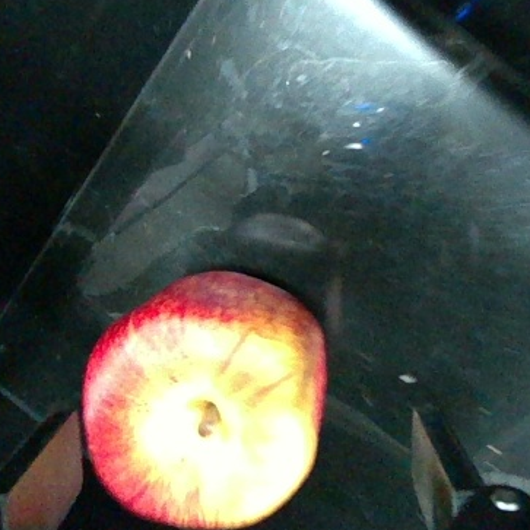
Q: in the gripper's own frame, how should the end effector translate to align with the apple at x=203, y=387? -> That's 1.1 centimetres left and 1.5 centimetres up.
